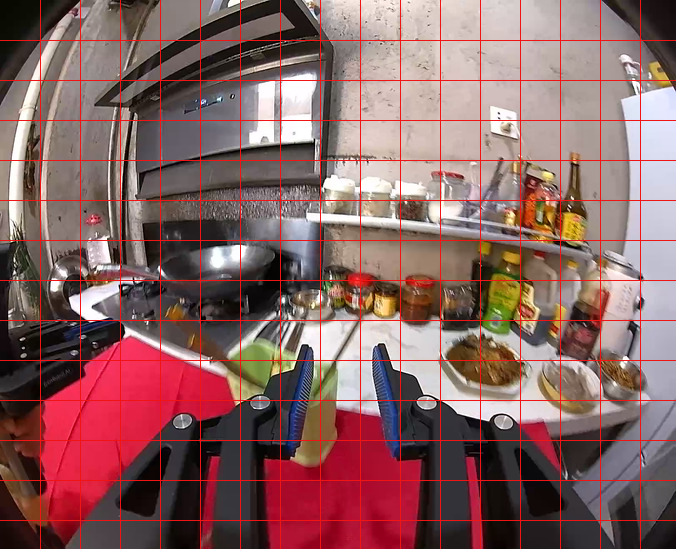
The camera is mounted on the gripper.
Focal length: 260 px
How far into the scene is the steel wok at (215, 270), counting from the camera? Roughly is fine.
79 centimetres.
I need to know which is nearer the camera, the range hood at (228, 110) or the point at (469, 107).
The point at (469, 107).
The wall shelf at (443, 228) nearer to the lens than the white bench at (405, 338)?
Yep.
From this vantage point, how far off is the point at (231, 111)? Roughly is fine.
64 centimetres.
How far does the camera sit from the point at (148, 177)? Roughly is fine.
84 centimetres.
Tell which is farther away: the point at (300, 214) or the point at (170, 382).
The point at (300, 214).
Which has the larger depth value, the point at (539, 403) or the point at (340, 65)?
The point at (340, 65).
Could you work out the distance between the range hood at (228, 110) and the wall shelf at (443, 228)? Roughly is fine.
75 centimetres.
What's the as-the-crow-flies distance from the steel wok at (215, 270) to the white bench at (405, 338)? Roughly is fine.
63 centimetres.
